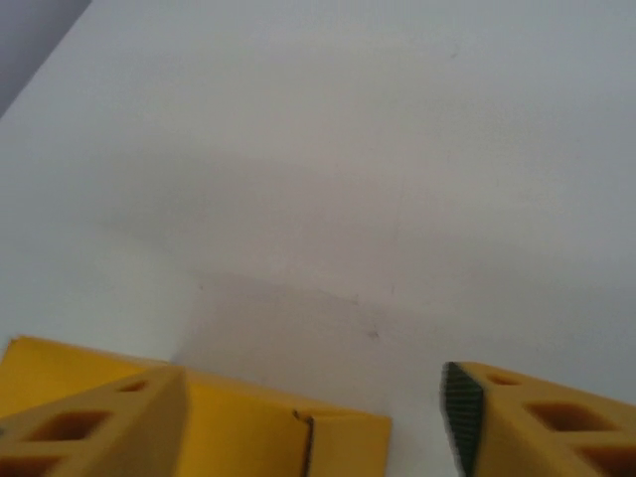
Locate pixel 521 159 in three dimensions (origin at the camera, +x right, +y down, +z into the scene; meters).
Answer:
(0.118, -0.046, 0.226)

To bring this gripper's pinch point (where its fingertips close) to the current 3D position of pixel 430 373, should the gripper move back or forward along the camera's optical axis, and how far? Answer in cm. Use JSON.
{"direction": "forward", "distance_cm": 10.0}

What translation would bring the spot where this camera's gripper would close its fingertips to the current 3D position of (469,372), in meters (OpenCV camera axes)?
(0.031, -0.006, -0.010)

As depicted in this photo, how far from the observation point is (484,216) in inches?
8.62

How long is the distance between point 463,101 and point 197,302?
0.734ft

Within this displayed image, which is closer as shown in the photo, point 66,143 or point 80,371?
point 80,371

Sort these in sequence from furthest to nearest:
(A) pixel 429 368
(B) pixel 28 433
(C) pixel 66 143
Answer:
(C) pixel 66 143 > (A) pixel 429 368 > (B) pixel 28 433

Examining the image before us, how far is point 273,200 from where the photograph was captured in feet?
0.911

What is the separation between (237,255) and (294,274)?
0.156ft

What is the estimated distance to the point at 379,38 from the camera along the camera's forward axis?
315mm

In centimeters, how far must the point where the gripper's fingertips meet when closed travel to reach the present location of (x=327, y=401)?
12.1

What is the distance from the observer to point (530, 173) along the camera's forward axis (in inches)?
8.69

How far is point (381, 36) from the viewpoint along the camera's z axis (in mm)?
314

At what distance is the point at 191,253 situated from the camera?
28.2 centimetres

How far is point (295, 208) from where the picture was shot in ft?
0.878

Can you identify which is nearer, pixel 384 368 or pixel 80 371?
pixel 80 371

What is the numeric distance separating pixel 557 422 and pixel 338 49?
0.321 m

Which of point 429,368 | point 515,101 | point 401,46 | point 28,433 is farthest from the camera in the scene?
point 401,46

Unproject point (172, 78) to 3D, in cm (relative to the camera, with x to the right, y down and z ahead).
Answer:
(-15.2, -16.4, 39.7)

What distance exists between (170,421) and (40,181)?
16.39 inches

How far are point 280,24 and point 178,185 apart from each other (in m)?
0.188

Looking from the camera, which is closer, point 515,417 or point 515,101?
point 515,417

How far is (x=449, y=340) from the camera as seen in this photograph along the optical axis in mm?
197

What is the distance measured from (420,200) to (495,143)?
0.189ft

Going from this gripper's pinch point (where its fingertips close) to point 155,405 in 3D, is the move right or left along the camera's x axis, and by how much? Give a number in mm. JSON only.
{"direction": "left", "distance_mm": 34}

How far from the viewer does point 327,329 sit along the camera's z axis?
0.727 ft

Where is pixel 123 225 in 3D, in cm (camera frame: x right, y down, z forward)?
(-16.4, -1.1, 32.3)
